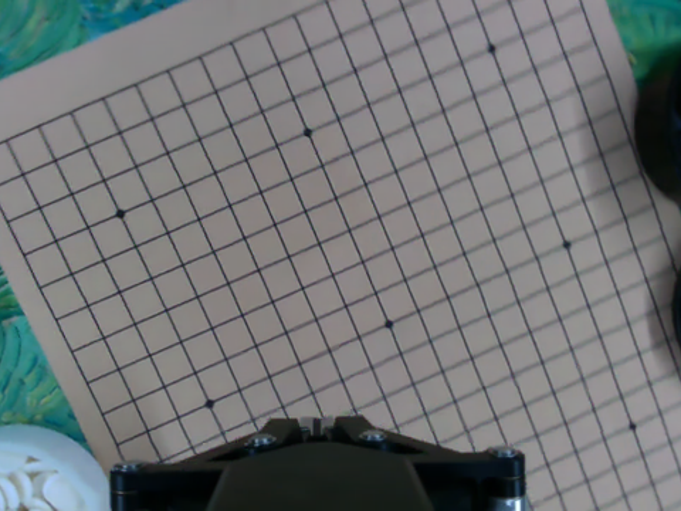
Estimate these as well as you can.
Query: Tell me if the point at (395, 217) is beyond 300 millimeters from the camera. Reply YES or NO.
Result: YES
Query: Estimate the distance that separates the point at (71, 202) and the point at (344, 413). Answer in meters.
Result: 0.234
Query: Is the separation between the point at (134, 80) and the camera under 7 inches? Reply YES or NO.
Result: NO
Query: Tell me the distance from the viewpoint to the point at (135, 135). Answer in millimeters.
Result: 419
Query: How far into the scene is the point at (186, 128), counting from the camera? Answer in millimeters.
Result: 422
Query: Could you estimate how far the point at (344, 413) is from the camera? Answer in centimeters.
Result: 45.0
